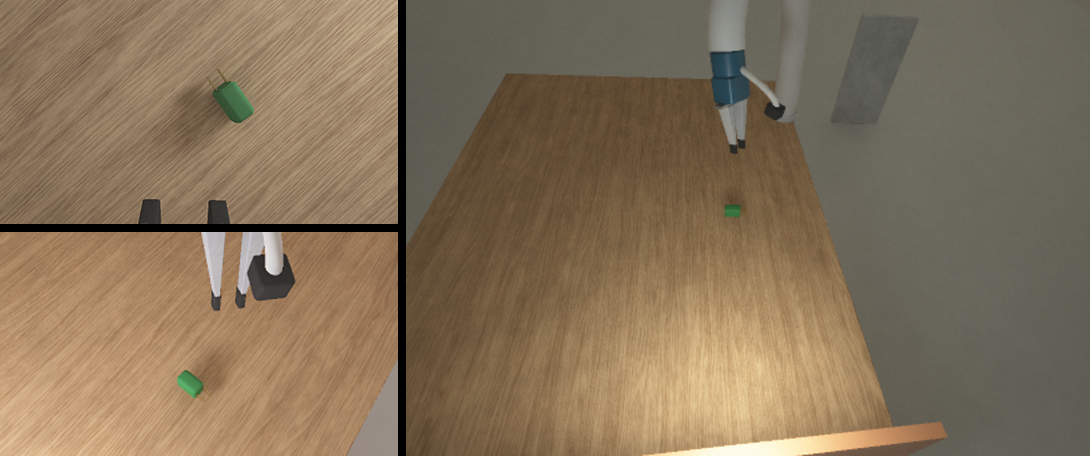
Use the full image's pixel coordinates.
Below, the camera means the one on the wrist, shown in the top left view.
Input: Report the horizontal and vertical correction that brings the gripper in line with the charger. Answer in cm. Roughly is fine. Return JSON. Use signs: + is right and up.
Output: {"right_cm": 4, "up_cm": 1}
Input: How far does the arm still need to advance before the fingertips are even with the charger, in cm? Roughly is fine. Return JSON.
Output: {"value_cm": 12}
